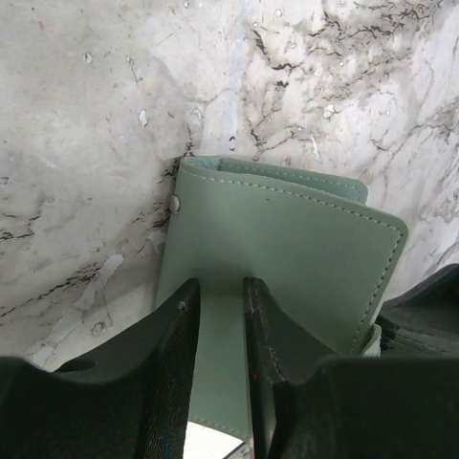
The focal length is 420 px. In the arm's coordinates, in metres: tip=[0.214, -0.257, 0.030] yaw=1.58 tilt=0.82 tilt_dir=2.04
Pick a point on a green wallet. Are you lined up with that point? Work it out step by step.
Green wallet: at (274, 224)
Spot straight below the gripper: (220, 286)
Error right in the image: about 0.017 m
Error up in the image: about 0.023 m
Image right, in the arm's axes = (cos(yaw), sin(yaw)) = (cos(1.58), sin(1.58)) = (-0.009, 1.000)
Image up, in the arm's axes = (-sin(yaw), cos(yaw)) = (-1.000, -0.009)
Move = error right * image right + error up * image up = 0.017 * (-0.009, 1.000) + 0.023 * (-1.000, -0.009) = (-0.023, 0.017) m
Target = tip + move = (0.214, -0.257) + (-0.023, 0.017) = (0.191, -0.240) m
Distance to move = sqrt((-0.023)^2 + 0.017^2) = 0.029 m
Lined up (within 0.02 m)? 0.029 >= 0.02, so no
